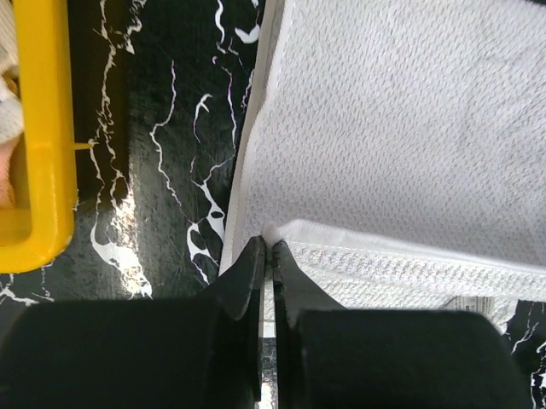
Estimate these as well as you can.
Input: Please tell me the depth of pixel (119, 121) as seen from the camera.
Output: approx. 184 mm
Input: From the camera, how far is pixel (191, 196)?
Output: approx. 200 mm
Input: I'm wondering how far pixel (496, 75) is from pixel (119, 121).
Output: approx. 230 mm
